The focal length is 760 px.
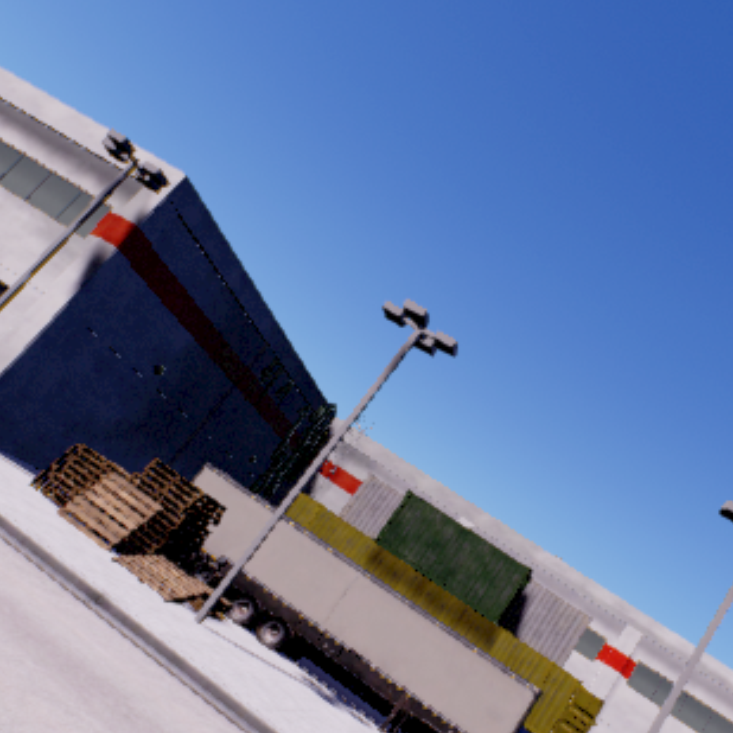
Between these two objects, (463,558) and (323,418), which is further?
(323,418)

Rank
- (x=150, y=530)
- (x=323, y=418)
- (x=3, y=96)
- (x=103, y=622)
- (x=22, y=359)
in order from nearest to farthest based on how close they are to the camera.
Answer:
(x=103, y=622) → (x=150, y=530) → (x=22, y=359) → (x=3, y=96) → (x=323, y=418)

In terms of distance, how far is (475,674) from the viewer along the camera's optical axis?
25.0 metres

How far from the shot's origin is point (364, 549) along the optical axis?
32.5 meters

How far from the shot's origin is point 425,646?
25787 millimetres

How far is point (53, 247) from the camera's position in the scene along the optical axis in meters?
25.3

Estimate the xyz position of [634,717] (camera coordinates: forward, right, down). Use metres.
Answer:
(36.44, 14.09, 18.49)

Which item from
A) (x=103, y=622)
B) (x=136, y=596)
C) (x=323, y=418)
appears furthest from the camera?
(x=323, y=418)

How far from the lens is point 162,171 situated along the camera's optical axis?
25.7m

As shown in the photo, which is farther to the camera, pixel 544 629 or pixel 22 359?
pixel 544 629

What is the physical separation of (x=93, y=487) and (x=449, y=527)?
15096mm

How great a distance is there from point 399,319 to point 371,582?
1067 centimetres

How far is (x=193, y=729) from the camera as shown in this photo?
1153 cm

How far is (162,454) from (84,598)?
20.4 m

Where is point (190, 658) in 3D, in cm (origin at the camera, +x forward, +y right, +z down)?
(1468, -329, 571)

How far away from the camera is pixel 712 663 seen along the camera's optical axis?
36576mm

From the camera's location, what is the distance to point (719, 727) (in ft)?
116

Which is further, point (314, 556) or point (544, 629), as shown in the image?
point (544, 629)

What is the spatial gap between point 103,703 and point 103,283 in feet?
62.9

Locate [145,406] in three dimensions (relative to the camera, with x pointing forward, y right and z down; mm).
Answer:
(32529, -8707, 1915)

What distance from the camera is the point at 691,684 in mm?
36523

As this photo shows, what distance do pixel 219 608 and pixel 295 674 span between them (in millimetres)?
2913

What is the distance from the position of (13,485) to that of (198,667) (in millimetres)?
9686
